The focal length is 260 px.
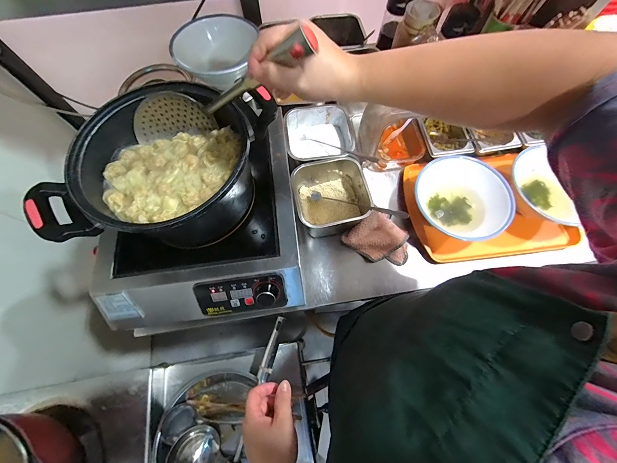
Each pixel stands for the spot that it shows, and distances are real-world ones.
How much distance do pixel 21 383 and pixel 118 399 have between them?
0.455 m

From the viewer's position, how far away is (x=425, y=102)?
0.897 ft

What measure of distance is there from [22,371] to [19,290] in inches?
8.50

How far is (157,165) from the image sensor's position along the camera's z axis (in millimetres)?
433

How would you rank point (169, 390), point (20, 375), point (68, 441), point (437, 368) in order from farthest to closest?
point (20, 375)
point (169, 390)
point (68, 441)
point (437, 368)

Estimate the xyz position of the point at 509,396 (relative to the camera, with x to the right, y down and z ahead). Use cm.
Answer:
(13.9, 11.4, 18.1)

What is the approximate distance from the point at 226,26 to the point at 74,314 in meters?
0.993

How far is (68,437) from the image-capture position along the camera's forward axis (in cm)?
43.2

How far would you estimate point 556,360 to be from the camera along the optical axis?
6.71 inches

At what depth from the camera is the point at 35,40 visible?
765 millimetres

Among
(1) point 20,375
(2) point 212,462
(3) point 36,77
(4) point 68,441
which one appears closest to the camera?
(4) point 68,441

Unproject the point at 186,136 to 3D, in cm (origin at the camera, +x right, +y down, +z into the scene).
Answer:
(-21.7, -16.9, 46.5)

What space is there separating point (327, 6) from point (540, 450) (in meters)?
1.169

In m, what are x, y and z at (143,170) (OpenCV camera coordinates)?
(-0.273, -0.101, 0.431)

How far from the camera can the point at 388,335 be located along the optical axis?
0.966 ft

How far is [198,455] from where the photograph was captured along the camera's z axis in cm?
47.6

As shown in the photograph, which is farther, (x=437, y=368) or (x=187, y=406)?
(x=187, y=406)

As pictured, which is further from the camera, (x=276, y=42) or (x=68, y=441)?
(x=68, y=441)

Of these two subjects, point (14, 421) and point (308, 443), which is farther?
point (308, 443)

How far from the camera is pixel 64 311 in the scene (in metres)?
0.843

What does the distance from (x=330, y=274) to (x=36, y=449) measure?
0.530m

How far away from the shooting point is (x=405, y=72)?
0.262 meters

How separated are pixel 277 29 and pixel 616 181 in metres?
0.308
